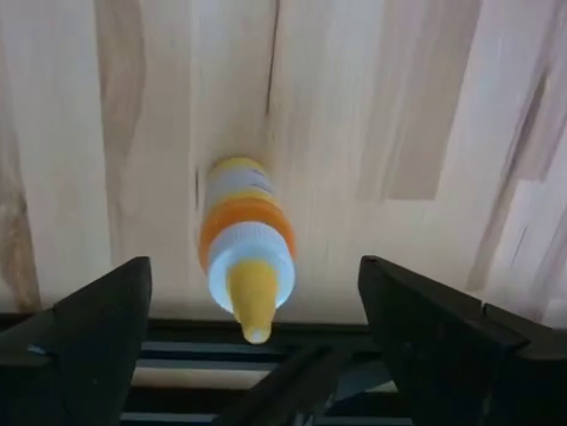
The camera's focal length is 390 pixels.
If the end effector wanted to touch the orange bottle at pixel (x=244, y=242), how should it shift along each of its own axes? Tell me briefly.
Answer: 0.2 inches left, 0.2 inches up and 0.7 inches forward.
